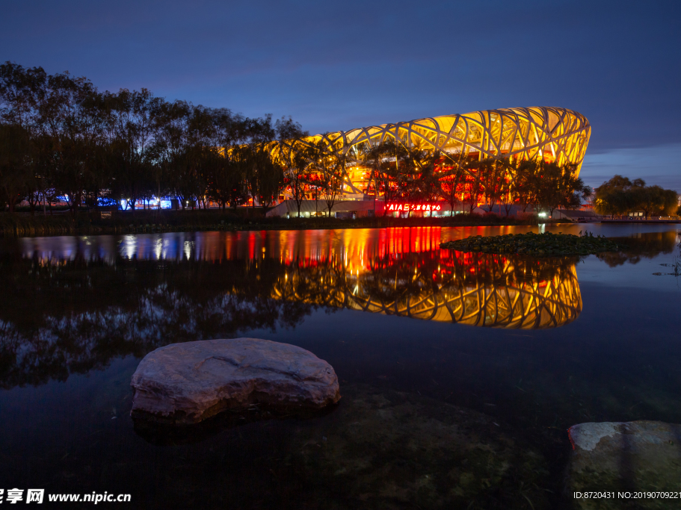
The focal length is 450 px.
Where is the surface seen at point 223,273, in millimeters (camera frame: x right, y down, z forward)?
(-2632, 419, 10237)

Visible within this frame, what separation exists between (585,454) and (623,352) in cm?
247

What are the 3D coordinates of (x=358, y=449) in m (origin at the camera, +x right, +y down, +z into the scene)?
(0.12, 1.28, 2.97)

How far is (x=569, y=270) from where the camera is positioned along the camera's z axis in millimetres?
10976

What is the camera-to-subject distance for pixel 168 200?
191ft

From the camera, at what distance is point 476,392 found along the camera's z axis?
375 cm

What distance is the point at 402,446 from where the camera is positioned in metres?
3.00

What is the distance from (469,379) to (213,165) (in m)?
33.5

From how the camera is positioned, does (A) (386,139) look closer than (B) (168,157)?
No

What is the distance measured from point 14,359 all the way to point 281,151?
3730 cm

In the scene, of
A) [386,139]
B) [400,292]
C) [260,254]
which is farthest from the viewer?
[386,139]

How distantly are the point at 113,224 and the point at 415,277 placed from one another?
24.1 meters

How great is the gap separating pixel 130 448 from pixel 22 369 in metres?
2.07

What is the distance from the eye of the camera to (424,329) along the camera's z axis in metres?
5.55

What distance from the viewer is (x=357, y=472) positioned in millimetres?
2734

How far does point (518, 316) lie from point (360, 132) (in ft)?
196

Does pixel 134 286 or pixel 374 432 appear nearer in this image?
pixel 374 432

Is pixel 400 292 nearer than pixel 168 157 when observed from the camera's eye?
Yes

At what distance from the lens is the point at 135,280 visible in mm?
9209

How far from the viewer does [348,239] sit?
21483 millimetres

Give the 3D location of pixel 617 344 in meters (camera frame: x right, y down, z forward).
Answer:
(3.17, 1.02, 5.04)

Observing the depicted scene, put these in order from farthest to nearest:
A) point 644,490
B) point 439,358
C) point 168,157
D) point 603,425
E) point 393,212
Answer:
point 393,212 → point 168,157 → point 439,358 → point 603,425 → point 644,490

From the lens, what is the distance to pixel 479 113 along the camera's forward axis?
61.0 meters
